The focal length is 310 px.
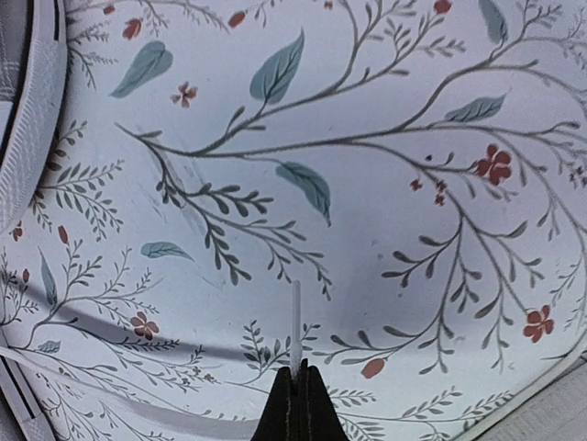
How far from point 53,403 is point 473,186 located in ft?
0.903

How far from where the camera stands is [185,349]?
124 millimetres

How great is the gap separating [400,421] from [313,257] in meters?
0.089

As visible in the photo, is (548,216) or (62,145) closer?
(548,216)

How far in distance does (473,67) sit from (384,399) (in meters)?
0.142

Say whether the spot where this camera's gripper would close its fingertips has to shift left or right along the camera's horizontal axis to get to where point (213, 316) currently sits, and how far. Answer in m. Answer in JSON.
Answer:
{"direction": "left", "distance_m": 0.035}

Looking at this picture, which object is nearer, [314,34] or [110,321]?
[314,34]

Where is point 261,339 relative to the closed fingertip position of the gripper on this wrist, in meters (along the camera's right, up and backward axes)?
(-0.015, 0.003, -0.026)

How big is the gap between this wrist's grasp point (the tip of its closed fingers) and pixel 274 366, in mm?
30

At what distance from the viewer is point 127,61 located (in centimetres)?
11.5

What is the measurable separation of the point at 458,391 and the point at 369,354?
5.0cm

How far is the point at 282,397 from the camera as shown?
0.238 feet

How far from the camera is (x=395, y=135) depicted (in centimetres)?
10.6

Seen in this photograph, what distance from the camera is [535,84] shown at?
96mm

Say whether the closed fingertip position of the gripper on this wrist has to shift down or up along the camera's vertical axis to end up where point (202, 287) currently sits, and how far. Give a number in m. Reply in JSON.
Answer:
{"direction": "up", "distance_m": 0.025}

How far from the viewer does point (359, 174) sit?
0.358 feet

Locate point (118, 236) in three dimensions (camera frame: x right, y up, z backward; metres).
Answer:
(-0.077, -0.008, -0.123)

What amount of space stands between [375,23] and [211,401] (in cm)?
17.8

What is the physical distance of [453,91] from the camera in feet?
0.334

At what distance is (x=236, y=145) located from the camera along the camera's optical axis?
0.113 meters

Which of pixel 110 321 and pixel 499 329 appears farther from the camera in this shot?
pixel 110 321

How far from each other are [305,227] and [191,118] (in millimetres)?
62

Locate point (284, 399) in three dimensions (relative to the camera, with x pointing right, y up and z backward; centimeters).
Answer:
(-0.3, -4.7, -7.2)

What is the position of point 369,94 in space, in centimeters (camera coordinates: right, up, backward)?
(2.7, 4.5, -10.6)

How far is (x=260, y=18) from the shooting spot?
0.351ft
